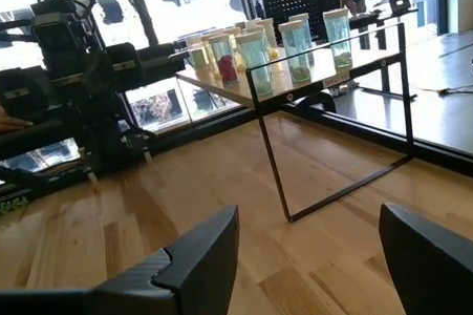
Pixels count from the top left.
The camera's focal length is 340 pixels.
How far are the tips of the gripper jaws from the bottle seen at <291, 28>?
=> 31.0 cm.
How far does the white cap seen at <337, 13> sit from the gripper fingertips?
=> 32.4 cm.
